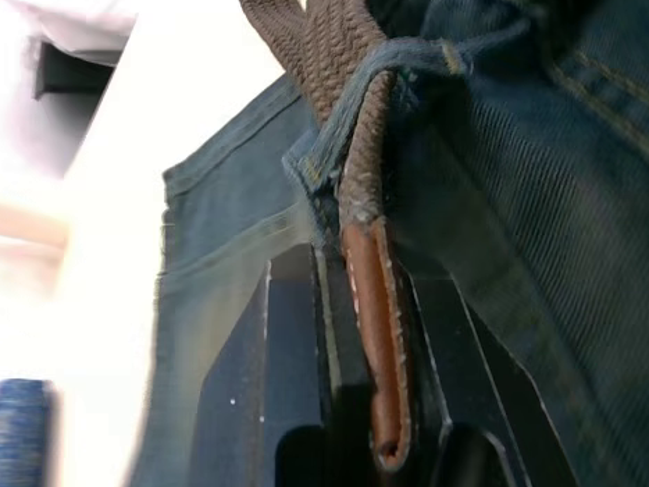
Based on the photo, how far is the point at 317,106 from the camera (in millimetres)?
132

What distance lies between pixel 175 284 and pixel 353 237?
271mm

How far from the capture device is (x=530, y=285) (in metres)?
0.113

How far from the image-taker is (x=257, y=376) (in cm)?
6.0

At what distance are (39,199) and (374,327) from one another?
0.672 metres

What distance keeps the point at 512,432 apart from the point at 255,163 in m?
0.238

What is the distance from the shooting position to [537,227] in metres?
0.113

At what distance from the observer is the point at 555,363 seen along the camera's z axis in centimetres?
10.6

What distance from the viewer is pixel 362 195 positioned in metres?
0.081

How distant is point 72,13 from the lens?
0.681m

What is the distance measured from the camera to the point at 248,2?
27.8 centimetres

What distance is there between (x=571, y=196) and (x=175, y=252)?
0.271 metres

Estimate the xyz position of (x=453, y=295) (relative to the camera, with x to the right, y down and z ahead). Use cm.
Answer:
(1.7, 0.7, 7.1)

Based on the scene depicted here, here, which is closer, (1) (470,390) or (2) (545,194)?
(1) (470,390)

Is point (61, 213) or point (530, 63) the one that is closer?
point (530, 63)

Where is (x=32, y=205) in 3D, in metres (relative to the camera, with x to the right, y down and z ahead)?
(-0.343, -0.045, 0.628)

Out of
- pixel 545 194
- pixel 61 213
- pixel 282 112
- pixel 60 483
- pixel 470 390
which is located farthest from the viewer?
pixel 61 213

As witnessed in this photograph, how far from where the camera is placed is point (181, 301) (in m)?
0.316

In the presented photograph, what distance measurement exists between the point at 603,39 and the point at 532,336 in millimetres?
67

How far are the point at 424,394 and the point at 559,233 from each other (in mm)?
64

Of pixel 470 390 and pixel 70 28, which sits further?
pixel 70 28

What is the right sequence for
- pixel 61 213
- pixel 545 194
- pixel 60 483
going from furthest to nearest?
1. pixel 61 213
2. pixel 60 483
3. pixel 545 194

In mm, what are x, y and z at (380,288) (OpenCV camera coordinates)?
(7, 6, 69)
